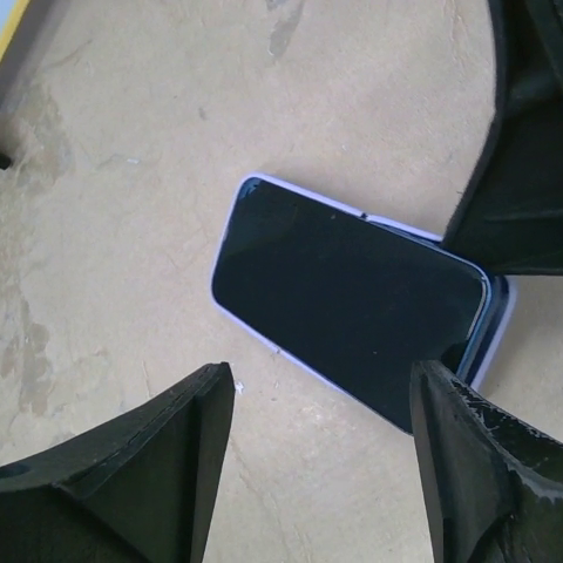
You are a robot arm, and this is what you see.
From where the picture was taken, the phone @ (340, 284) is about 21.8 cm away.
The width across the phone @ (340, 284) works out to 7.6 cm.
